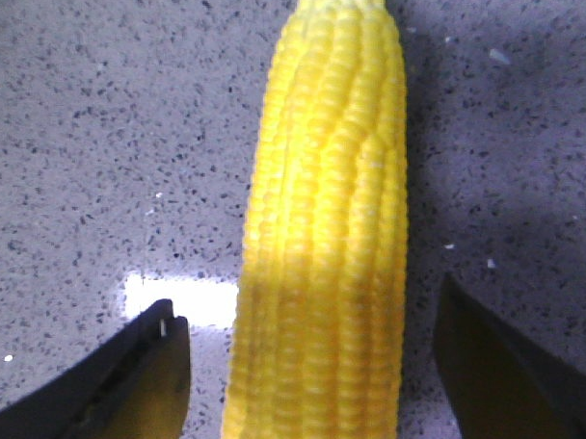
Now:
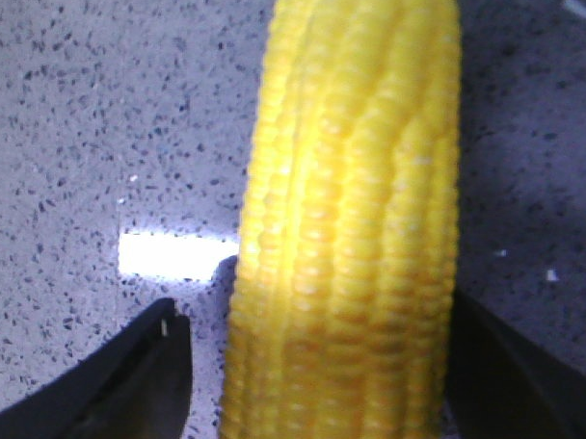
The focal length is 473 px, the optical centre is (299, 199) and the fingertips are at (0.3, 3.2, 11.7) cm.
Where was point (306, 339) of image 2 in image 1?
[295, 297]
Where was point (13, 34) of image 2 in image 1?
[65, 82]
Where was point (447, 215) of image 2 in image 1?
[397, 206]
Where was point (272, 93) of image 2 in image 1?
[270, 121]
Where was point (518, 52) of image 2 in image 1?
[456, 90]
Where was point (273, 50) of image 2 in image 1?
[271, 90]
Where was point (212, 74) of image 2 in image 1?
[223, 111]
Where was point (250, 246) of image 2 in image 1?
[252, 234]
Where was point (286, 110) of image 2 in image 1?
[280, 132]
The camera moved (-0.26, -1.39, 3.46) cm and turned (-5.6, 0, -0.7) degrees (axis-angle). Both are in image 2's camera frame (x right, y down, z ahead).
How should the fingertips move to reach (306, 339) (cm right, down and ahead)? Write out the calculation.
In image 1: (295, 297)
Lens distortion: small
Corrected for the turn = (295, 297) rotated by (5.6, 0, 0.7) degrees = (294, 250)
Shift in y = 250 - 339 = -89 px
Pixels from centre = 250 - 199 = 51 px
Depth = (focal length · move down - pixels from centre · move ahead) / shift = (473 · (-1.39) - 51 · 3.46) / (-89) = (-657.47 - 176.46) / (-89) = -833.93 / (-89) = 9.4 cm
Right of the camera = (x - centre x) · depth / focal length = (306 - 299) · 9.4 / 473 = 0.1 cm
Down from the camera = (y - centre y) · depth / focal length = (339 - 199) · 9.4 / 473 = 2.8 cm
Offset = (right, down, depth) - fingertips = (0.1, 2.8, 9.4) - (0.3, 3.2, 11.7) = (-0.2, -0.4, -2.3) cm
Between the fingers? maybe
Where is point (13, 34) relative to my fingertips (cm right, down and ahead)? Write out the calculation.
In image 1: (65, 82)
Lens distortion: small
Corrected for the turn = (65, 82) rotated by (5.6, 0, 0.7) degrees = (60, 29)
Shift in x = 60 - 13 = 47 px
Pixels from centre = 60 - 299 = -239 px
Depth = (focal length · move right - pixels from centre · move ahead) / shift = (473 · (-0.26) - (-239) · 3.46) / 47 = (-122.98 - (-826.94)) / 47 = 703.96 / 47 = 15.0 cm
Right of the camera = (x - centre x) · depth / focal length = (13 - 299) · 15.0 / 473 = -9.1 cm
Down from the camera = (y - centre y) · depth / focal length = (34 - 199) · 15.0 / 473 = -5.2 cm
Offset = (right, down, depth) - fingertips = (-9.1, -5.2, 15.0) - (0.3, 3.2, 11.7) = (-9.4, -8.4, 3.3) cm
Between the fingers? no
